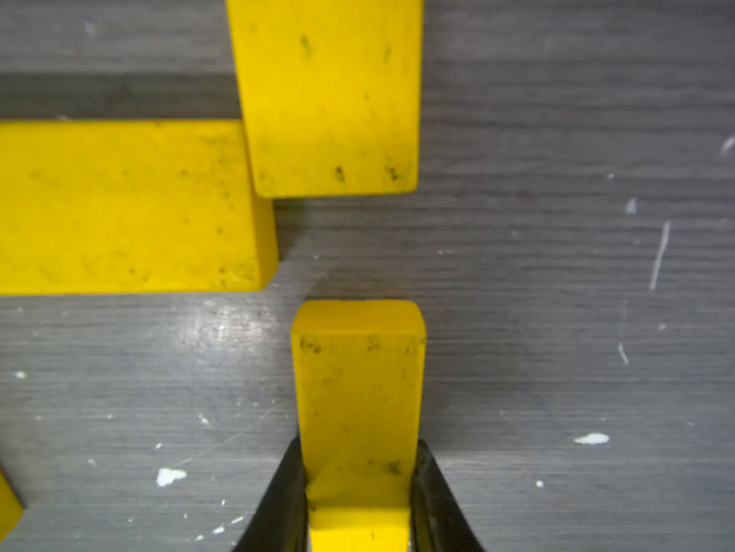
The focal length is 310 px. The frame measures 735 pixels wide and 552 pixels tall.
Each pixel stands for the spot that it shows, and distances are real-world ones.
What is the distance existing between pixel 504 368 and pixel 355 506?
0.052m

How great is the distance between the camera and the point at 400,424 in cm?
7.2

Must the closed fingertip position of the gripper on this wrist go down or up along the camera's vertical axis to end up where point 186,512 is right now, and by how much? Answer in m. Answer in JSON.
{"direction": "down", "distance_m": 0.024}

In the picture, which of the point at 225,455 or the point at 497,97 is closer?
the point at 497,97

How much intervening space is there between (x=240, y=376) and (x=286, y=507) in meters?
0.032

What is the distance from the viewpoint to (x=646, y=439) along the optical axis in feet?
0.303

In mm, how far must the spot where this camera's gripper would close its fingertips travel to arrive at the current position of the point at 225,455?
47

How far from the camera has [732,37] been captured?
57 mm

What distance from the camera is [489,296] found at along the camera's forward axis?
0.251ft

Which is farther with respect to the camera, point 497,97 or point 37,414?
point 37,414

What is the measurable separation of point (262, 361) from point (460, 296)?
0.055 m

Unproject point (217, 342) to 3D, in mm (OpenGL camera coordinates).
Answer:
(-39, -16, -81)

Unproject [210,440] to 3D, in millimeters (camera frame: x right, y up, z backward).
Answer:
(-47, -46, -94)

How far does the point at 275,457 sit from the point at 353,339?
2.23 inches

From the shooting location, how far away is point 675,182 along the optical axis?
0.218ft

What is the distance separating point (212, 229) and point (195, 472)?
0.082 metres

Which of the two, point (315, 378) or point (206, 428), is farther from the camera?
point (206, 428)

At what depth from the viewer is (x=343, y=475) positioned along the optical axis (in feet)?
0.252

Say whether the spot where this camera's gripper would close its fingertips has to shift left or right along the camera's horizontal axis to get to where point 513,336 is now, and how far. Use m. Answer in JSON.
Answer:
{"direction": "right", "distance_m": 0.036}

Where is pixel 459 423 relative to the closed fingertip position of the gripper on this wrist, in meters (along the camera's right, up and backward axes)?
(0.024, 0.010, 0.004)

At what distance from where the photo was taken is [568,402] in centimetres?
8.8

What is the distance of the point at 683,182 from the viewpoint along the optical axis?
6.7 centimetres

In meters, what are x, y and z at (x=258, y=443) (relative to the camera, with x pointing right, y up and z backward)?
(-0.033, -0.047, -0.094)

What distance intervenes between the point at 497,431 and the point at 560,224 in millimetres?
59

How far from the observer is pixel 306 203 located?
0.068 meters
